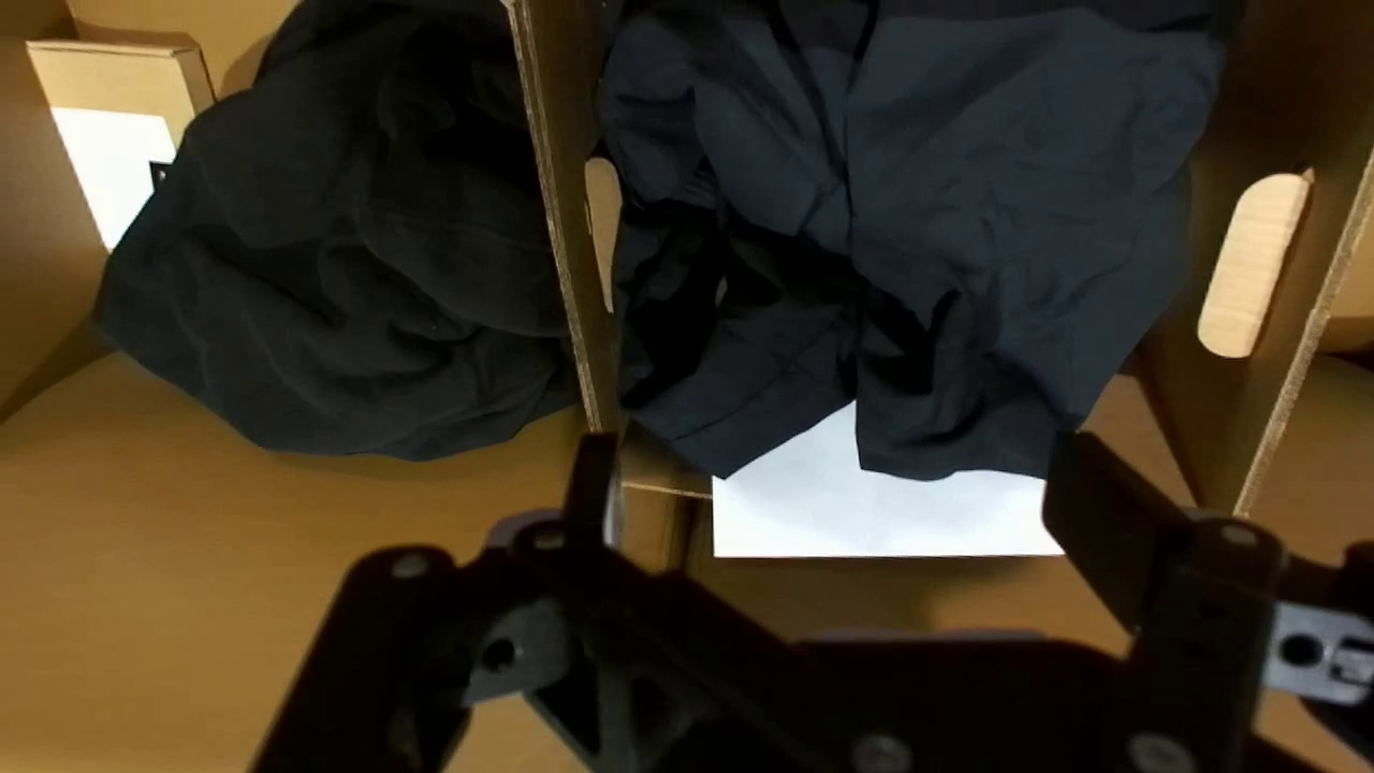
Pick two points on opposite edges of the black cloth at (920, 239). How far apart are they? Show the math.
Actual size ~ 32.2 cm
Edge pixels: (618, 239), (1184, 239)
Apparent size = 1184 - 618 = 566 px
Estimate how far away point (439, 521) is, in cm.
54.5
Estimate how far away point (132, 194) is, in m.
0.687
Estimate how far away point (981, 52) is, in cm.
38.5
